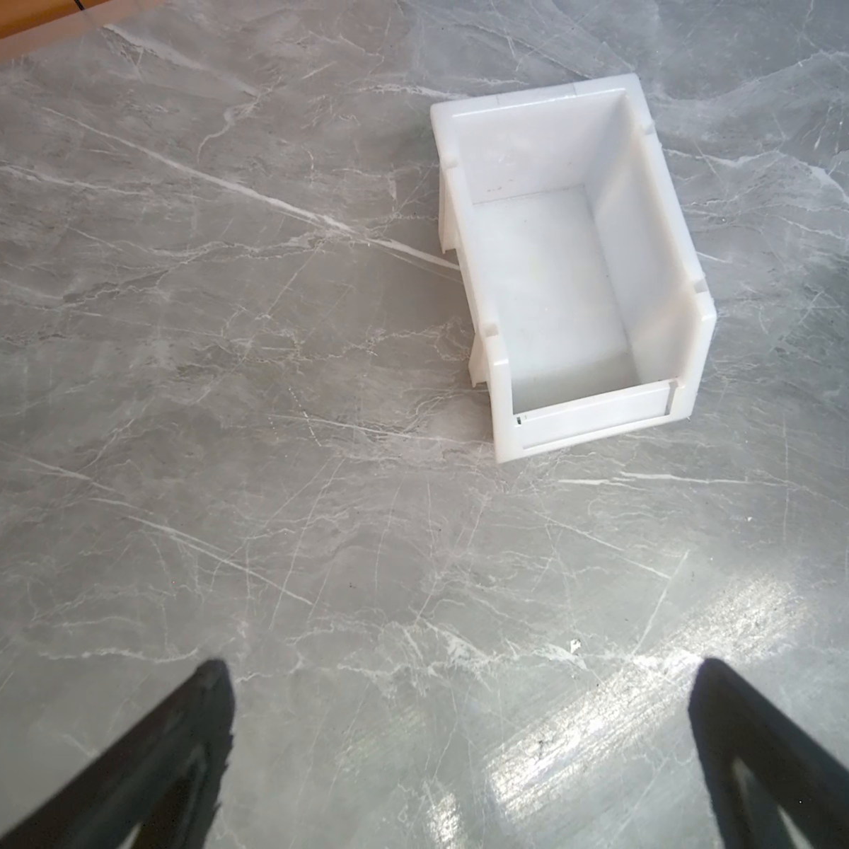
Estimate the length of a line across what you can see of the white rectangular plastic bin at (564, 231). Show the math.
True size ≈ 12.3 cm
Edge pixels: (464, 283), (688, 232)
Size in the image = √((688 − 464)² + (283 − 232)²) = 230 px
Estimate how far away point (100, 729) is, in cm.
25.9
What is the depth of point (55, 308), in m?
0.30
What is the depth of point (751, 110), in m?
0.37
